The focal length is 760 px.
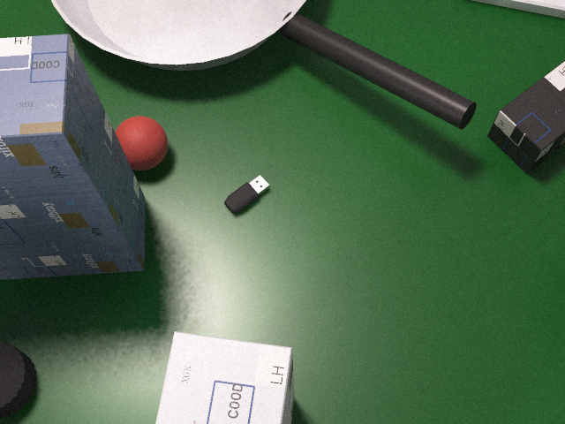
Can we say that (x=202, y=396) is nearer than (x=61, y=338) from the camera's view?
Yes

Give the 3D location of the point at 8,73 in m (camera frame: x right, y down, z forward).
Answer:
(-0.143, -0.072, 0.397)

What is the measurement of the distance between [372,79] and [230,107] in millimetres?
125

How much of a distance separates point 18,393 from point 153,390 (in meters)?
0.09

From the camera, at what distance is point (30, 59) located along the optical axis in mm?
400

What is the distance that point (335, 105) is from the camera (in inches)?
25.02

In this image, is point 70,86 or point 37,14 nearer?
point 70,86

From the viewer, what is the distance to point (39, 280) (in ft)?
1.91

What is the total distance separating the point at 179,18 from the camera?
26.31 inches

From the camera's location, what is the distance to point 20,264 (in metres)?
0.55

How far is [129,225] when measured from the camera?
1.754ft

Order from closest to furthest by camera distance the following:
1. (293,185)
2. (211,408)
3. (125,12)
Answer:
(211,408), (293,185), (125,12)

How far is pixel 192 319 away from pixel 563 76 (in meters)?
0.34

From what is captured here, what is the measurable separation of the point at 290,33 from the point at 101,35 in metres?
0.16

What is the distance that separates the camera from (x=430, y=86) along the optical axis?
0.56 metres

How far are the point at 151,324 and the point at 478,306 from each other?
244 mm

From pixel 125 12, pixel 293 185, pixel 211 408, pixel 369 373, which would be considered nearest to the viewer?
pixel 211 408

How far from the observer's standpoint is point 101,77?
65.1 centimetres

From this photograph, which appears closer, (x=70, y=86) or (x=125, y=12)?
(x=70, y=86)

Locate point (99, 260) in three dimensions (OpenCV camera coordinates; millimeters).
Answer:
(-133, 35, 554)

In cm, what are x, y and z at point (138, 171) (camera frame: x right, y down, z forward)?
(-11.7, -3.2, 61.5)

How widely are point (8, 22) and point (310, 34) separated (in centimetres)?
27.5

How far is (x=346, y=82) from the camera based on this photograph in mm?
644
